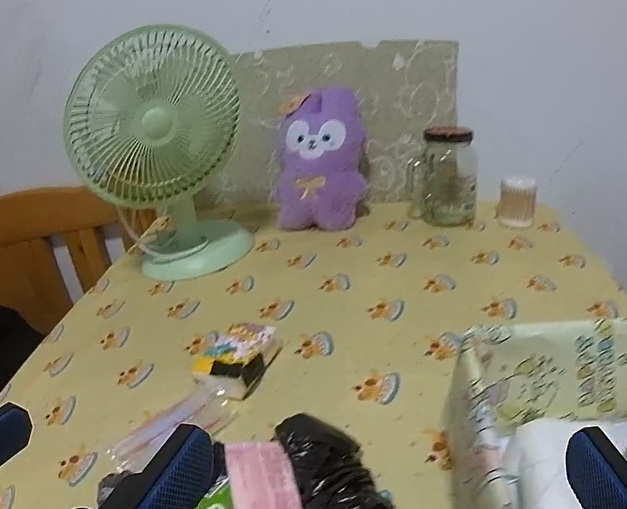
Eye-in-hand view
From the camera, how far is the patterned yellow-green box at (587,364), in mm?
~210 mm
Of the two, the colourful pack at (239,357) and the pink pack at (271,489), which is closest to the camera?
the pink pack
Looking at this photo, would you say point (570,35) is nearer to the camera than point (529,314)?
no
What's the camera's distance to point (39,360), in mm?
~420 mm
